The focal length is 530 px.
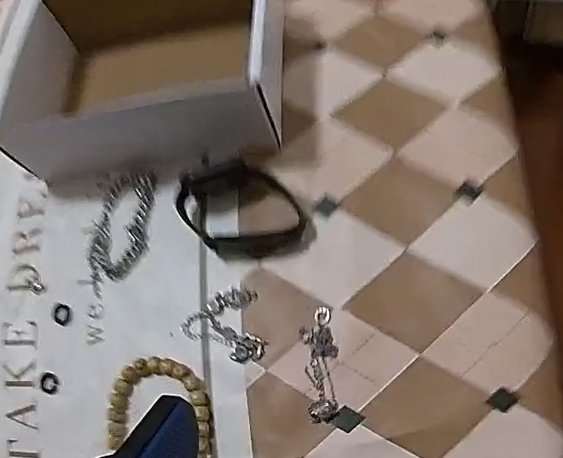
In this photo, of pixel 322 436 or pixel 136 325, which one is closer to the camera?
pixel 322 436

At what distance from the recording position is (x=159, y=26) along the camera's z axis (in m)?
0.373

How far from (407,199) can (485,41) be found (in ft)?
0.438

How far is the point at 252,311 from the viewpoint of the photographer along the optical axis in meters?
0.293

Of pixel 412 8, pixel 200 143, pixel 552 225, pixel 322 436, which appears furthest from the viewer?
pixel 552 225

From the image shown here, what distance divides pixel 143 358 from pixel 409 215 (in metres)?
0.175

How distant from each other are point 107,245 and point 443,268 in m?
0.208

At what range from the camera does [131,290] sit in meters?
0.312

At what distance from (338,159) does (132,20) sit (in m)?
0.196

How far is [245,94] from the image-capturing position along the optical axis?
0.888ft

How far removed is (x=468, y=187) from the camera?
0.290 m

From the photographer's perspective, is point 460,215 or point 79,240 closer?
point 460,215

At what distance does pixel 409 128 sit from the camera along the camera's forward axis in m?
0.311

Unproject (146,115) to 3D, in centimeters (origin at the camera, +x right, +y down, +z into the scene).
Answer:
(-7.7, -6.2, 28.4)

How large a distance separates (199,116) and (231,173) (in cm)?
3.7

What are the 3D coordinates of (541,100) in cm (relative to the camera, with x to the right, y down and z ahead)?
(41.6, -21.8, 77.0)

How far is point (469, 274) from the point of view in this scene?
0.896ft

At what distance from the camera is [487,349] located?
0.257 meters

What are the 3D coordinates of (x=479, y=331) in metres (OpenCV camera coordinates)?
(0.104, 0.055, 0.261)

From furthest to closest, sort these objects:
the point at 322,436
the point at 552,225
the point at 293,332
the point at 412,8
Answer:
the point at 552,225, the point at 412,8, the point at 293,332, the point at 322,436

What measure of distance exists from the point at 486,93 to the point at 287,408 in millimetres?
226

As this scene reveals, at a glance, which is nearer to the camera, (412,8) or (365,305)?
(365,305)

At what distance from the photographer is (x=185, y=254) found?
31.3 centimetres
